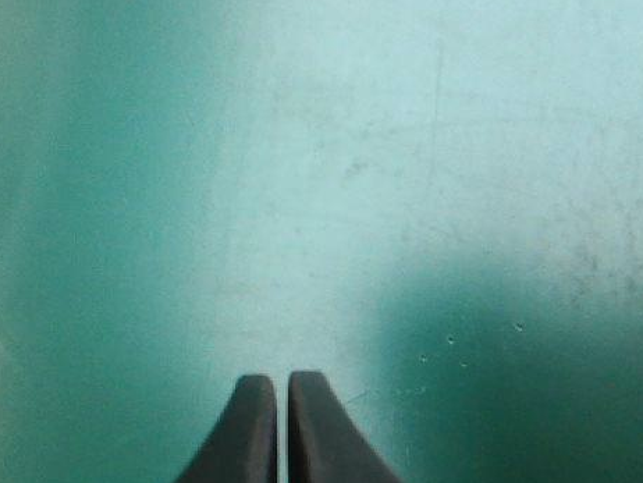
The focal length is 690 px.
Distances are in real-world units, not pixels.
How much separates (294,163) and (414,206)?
0.171 feet

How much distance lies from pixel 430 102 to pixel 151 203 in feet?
0.406

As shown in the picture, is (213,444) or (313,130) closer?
(213,444)

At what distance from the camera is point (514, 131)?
29.9 cm

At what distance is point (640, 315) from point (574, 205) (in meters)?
0.053

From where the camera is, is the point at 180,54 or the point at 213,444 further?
the point at 180,54

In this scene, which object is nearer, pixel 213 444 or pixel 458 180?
pixel 213 444

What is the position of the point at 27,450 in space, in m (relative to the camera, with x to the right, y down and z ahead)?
(-0.104, 0.074, 0.238)

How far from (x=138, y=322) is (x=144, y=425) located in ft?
0.124

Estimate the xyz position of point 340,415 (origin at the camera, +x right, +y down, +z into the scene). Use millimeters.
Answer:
(3, 25, 100)

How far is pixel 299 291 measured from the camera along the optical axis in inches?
10.59

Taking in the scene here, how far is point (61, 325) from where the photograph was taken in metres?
0.248

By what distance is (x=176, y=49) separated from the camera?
0.273 meters

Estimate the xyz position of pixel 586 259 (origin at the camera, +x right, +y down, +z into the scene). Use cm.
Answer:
(11.0, 0.8, 29.7)

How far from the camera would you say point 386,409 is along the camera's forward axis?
268mm

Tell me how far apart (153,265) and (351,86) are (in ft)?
0.359

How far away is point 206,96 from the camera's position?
10.75 inches

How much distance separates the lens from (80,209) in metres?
0.256

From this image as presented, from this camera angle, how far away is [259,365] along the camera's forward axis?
26.1 cm

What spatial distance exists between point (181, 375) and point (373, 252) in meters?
0.089

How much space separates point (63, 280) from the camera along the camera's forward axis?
0.250 metres
